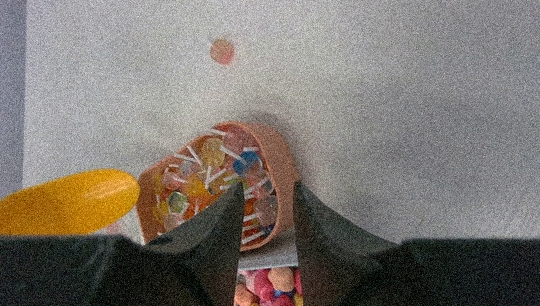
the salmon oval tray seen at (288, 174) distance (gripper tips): 64 mm
